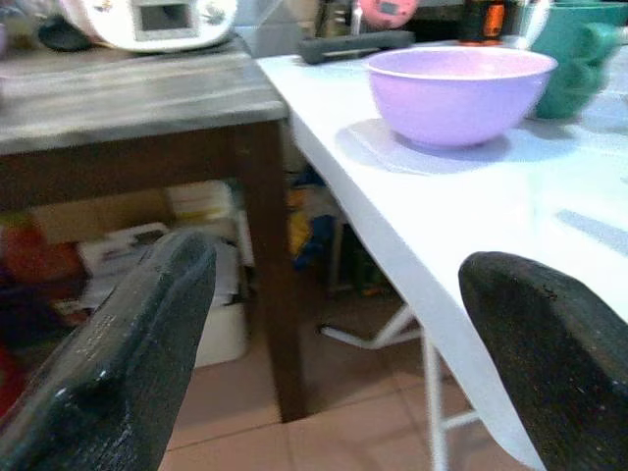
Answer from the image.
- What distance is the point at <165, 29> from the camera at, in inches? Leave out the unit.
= 29.4
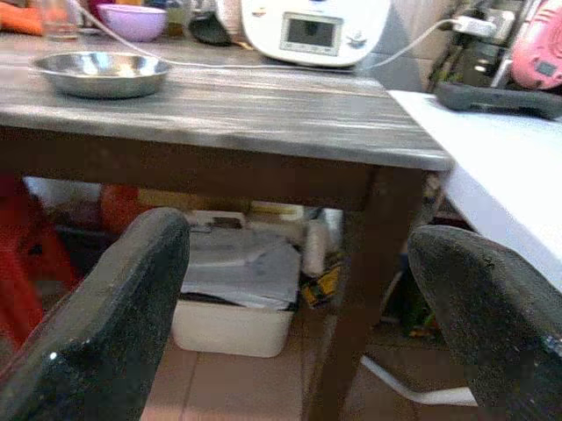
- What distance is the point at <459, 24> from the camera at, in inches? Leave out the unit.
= 28.1
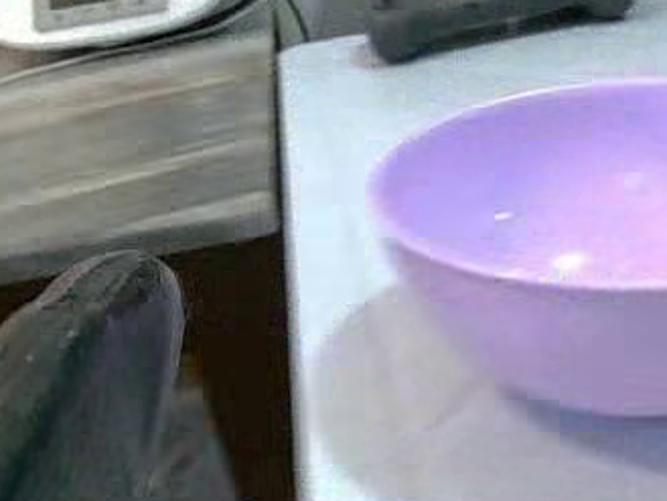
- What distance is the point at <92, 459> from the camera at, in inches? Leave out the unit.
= 2.9
